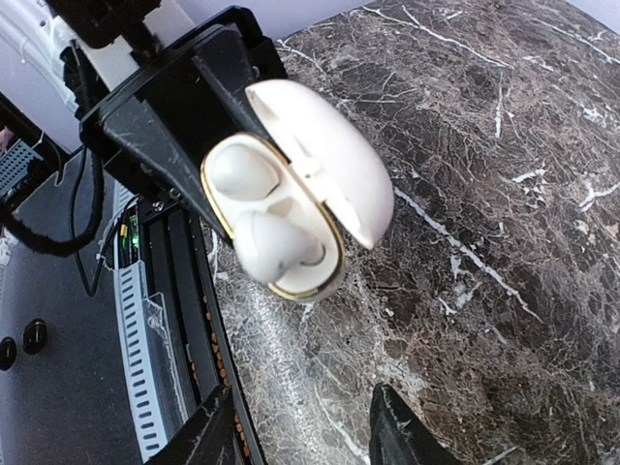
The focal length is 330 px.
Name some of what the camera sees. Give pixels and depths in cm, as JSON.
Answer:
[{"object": "case", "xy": [292, 207], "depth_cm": 8.5}]

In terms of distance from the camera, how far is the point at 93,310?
341 millimetres

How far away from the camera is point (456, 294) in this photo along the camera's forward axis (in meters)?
0.24

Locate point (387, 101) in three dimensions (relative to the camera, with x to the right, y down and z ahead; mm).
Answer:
(99, -151, 352)

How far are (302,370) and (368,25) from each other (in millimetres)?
485

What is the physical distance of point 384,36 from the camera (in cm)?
41.7

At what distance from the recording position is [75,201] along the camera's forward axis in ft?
1.52

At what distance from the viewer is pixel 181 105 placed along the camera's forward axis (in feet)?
0.44

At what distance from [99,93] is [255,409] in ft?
0.89

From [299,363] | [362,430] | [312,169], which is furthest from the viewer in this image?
[299,363]

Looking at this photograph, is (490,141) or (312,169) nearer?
(312,169)

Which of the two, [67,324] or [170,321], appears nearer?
[170,321]

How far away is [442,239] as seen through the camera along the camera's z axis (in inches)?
10.30

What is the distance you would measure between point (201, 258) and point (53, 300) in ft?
0.86

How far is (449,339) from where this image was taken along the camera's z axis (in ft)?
0.74

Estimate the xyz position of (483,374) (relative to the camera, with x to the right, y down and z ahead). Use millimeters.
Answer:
(134, 103, 204)

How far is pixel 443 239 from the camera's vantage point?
0.26 m

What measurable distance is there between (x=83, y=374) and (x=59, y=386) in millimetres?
55
